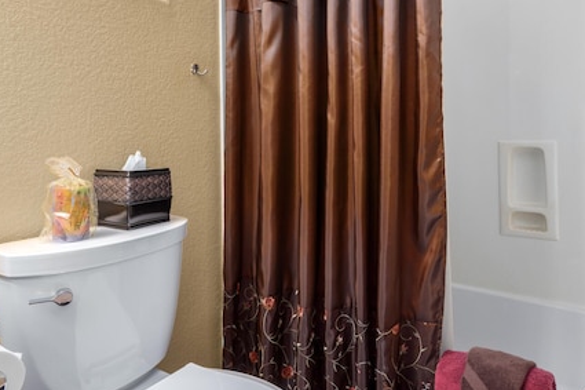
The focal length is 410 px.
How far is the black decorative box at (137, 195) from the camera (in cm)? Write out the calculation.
Edges: (94, 195), (172, 195)
Physical span ≈ 20.2 cm
Apparent span = 172 - 94 = 78 px
Depth = focal length * physical span / apparent span = 410 * 20.2 / 78 = 106.2 cm
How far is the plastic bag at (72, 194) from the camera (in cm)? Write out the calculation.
Edges: (69, 157), (65, 241)
Physical span ≈ 19.3 cm
Apparent span = sqrt((69 - 65)^2 + (241 - 157)^2) = 84 px
Depth = focal length * physical span / apparent span = 410 * 19.3 / 84 = 94.2 cm
